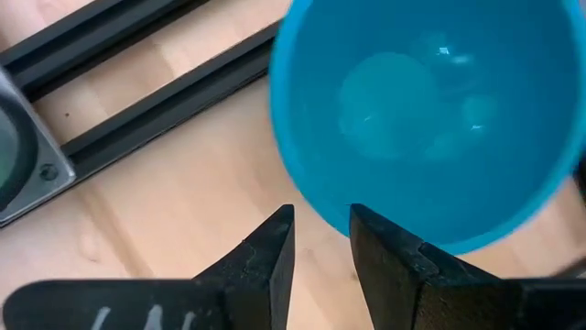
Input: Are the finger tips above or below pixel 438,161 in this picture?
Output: The finger tips appear below pixel 438,161 in the picture.
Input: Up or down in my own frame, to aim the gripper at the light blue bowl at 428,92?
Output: To aim directly at the light blue bowl at 428,92, the end effector must shift, in its own frame, up.
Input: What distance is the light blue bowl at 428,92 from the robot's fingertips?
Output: Straight-line range from the fingertips to the light blue bowl at 428,92: 13.2 centimeters.
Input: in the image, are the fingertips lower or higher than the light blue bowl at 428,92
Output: The fingertips are lower in the image.
